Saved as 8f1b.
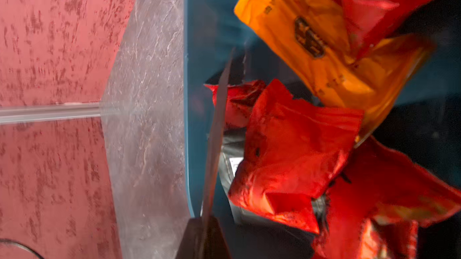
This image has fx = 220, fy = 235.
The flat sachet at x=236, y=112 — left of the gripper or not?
No.

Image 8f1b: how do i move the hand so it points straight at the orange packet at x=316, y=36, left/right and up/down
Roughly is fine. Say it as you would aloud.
Seven centimetres to the right, six centimetres up.

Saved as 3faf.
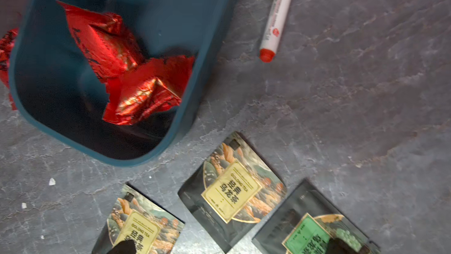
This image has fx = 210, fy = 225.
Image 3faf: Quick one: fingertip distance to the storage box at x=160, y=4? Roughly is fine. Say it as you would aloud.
Twenty-four centimetres.

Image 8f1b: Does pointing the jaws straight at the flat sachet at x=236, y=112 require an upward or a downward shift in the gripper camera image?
Up.

